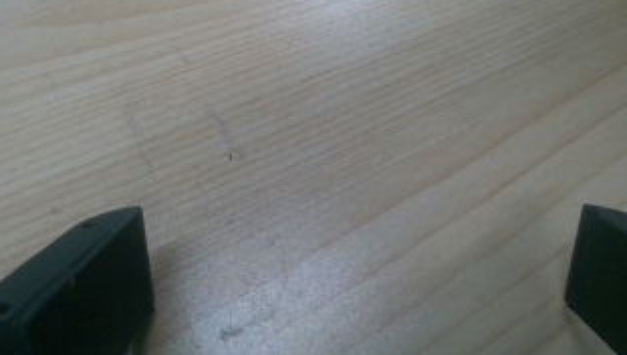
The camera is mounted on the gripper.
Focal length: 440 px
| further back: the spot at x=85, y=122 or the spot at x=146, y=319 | spot at x=85, y=122 |
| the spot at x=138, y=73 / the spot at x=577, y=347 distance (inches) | 5.2 |
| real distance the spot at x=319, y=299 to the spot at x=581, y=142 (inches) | 3.3 |
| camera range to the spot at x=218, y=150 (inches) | 4.6 |
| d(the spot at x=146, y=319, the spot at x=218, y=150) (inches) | 1.8 |
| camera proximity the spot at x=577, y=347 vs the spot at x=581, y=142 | spot at x=577, y=347 |
